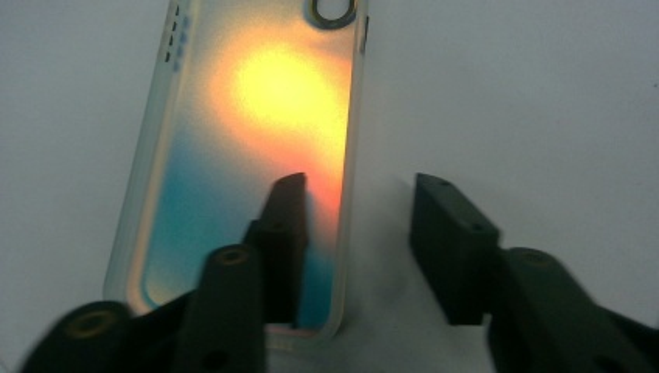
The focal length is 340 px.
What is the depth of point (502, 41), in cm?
11.8
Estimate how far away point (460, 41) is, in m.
0.120
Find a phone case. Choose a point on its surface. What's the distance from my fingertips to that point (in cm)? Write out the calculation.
Where the fingertips would meet: at (355, 205), depth ~ 11.2 cm
Phone case: at (251, 115), depth ~ 12.1 cm
Ahead = object depth - fingertip depth = 12.1 - 11.2 = 0.9 cm
Right of the fingertips ~ -3.7 cm
Down from the fingertips ~ -3.2 cm
Distance = sqrt(ahead**2 + right**2 + down**2) = sqrt(0.9**2 + (-3.7)**2 + (-3.2)**2) = 5.0 cm
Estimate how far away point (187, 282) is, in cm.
10.2
